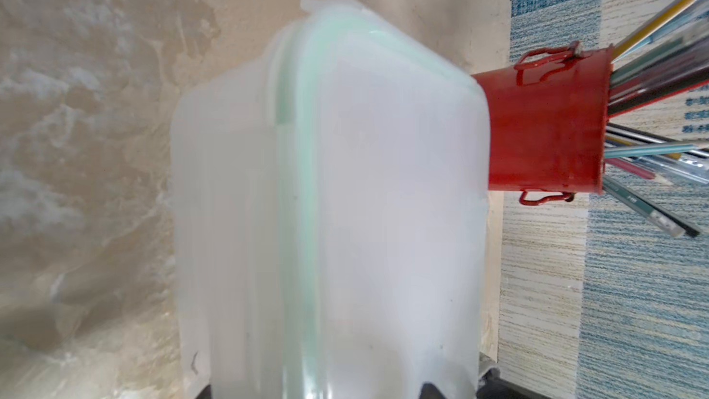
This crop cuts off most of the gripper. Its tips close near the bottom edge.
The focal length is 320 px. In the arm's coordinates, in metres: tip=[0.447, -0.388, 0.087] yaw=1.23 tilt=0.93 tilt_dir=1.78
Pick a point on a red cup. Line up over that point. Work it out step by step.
Red cup: pixel (547, 124)
Where the gripper would land: (323, 397)
Error right in the image ≈ 0.185 m
Error up in the image ≈ 0.100 m
Image right, in the arm's axes = (cos(yaw), sin(yaw)) = (cos(1.23), sin(1.23)) = (0.334, 0.942)
Image up, in the arm's axes = (-sin(yaw), cos(yaw)) = (-0.942, 0.334)
Move = error right × image right + error up × image up = 0.185 × (0.334, 0.942) + 0.100 × (-0.942, 0.334) = (-0.032, 0.208) m
Goal = tip + move = (0.447, -0.388) + (-0.032, 0.208) = (0.415, -0.180) m
Length of the move = √((-0.032)² + 0.208²) = 0.210 m
Lined up already (within 0.02 m)? 0.210 ≥ 0.02, so no
